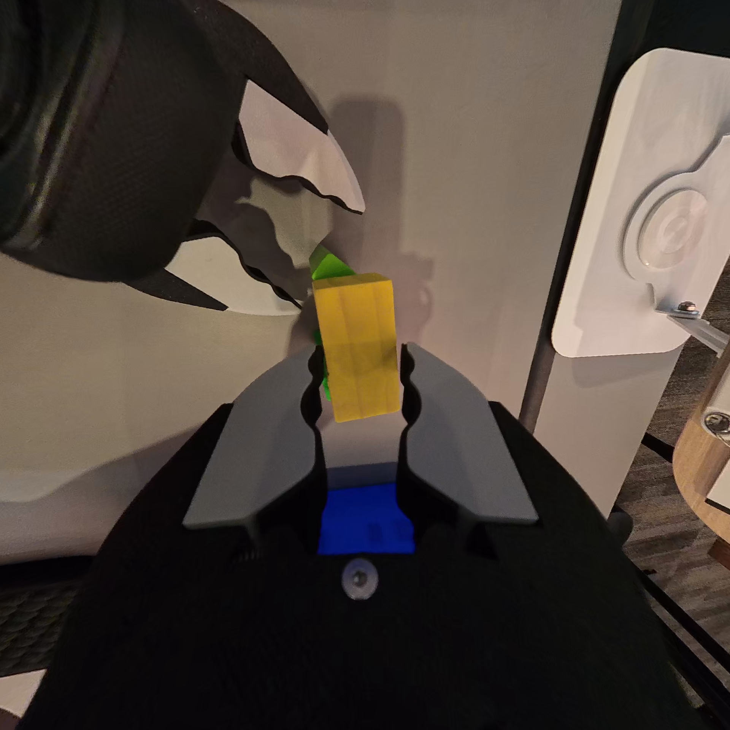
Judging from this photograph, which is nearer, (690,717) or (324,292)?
(690,717)

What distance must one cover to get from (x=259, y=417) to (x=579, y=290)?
11.63 inches

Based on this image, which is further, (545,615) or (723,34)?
(723,34)

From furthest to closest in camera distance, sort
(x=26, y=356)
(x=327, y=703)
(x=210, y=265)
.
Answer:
(x=26, y=356), (x=210, y=265), (x=327, y=703)

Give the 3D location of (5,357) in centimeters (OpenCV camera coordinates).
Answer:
(-24.6, -0.5, 20.9)

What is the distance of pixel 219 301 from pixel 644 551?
9.085 feet

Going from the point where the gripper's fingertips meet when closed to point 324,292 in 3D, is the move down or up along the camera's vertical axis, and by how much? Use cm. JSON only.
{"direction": "up", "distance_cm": 2.1}

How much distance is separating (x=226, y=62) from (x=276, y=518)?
142 millimetres

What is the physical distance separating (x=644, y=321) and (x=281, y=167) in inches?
13.77

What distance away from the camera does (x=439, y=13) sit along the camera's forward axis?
0.184m

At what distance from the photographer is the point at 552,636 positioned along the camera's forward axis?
44 mm

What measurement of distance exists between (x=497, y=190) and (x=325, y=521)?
30.0cm

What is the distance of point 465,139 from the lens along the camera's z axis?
0.695 ft

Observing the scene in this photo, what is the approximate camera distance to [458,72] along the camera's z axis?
196mm

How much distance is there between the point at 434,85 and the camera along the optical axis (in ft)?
0.645

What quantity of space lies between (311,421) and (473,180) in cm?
21.6

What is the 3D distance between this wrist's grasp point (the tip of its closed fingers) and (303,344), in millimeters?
113

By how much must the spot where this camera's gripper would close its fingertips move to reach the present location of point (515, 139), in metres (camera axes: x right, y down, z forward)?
(0.108, -0.154, 0.072)

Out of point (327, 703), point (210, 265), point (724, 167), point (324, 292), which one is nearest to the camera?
point (327, 703)

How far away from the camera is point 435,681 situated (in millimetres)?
40

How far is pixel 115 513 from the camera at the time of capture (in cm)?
27.2

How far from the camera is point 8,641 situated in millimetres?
276

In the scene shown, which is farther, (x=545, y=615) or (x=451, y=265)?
(x=451, y=265)

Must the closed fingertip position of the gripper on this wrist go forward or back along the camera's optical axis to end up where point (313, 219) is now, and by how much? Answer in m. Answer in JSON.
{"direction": "forward", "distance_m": 0.068}

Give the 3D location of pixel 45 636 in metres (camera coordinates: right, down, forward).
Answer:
(-0.294, 0.249, 0.282)

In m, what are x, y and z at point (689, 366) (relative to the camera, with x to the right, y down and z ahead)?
(1.440, 0.006, 1.360)

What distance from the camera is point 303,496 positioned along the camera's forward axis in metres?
0.070
